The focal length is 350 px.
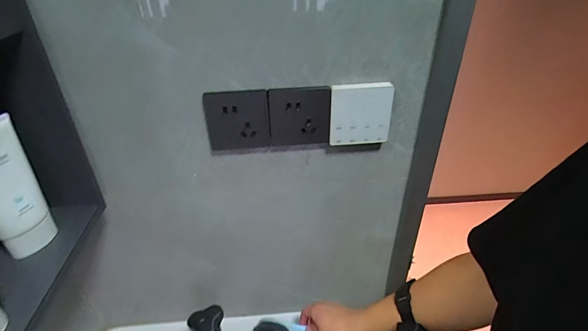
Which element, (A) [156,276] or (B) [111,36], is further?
(A) [156,276]

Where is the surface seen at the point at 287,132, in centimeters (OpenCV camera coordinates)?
(-0.9, -4.7, 50.3)

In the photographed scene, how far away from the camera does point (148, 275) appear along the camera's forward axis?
2.099ft

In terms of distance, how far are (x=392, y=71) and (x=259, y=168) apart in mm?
239

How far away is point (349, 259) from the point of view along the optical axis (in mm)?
670

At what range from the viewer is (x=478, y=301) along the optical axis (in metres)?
0.438

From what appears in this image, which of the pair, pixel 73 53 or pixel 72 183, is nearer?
pixel 73 53

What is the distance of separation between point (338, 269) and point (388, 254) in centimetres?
10.0

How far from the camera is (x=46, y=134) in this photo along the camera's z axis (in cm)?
42.6

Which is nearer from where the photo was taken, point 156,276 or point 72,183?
point 72,183

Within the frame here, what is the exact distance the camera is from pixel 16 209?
39.5 centimetres

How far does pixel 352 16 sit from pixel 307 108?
0.128m

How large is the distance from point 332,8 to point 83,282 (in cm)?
60.8

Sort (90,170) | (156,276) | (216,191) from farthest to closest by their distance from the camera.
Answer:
1. (156,276)
2. (216,191)
3. (90,170)

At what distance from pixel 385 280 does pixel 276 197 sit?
0.947 feet

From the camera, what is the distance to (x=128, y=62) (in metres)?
0.430

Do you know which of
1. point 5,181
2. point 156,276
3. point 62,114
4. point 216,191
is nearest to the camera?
point 5,181

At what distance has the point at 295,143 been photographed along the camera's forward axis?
1.692ft

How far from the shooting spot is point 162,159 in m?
0.509

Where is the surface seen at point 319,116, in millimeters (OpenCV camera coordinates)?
(35, -68, 488)

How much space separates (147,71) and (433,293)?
47.5 centimetres

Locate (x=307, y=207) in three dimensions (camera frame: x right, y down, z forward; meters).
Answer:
(0.022, 0.071, 0.602)

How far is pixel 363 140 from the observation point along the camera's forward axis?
0.509 m
